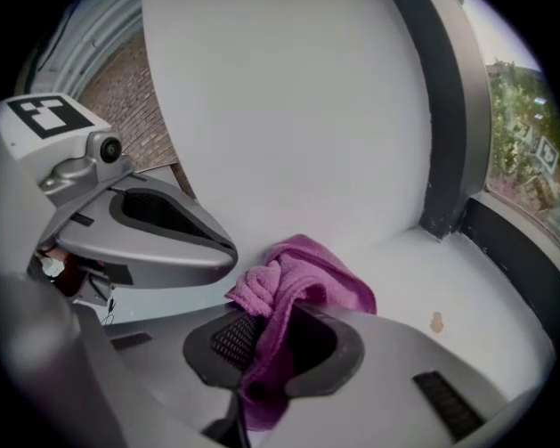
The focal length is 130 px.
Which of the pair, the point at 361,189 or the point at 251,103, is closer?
the point at 251,103

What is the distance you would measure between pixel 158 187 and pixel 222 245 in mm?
74

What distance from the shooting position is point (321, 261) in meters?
0.11

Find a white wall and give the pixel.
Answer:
[287,113]

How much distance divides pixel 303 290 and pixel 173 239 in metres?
0.09

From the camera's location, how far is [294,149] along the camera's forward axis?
0.09 m

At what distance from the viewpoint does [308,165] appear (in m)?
0.10

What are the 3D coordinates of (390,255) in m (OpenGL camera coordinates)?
(0.126, -0.035, -0.125)

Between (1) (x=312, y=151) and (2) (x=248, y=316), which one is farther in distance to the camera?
(1) (x=312, y=151)

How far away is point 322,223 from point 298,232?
2.5 cm

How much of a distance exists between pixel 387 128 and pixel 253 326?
0.19 meters

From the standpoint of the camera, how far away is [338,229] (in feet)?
0.43

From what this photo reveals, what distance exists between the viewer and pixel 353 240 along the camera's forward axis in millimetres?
139

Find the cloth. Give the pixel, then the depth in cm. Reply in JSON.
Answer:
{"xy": [300, 272], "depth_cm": 9.4}

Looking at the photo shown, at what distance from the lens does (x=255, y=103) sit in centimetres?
7.6

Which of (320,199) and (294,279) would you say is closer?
(294,279)

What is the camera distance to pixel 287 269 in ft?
0.32

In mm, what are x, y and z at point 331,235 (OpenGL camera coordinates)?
(53, -12, -133)

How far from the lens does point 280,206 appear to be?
0.11m

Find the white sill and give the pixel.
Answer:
(492,289)
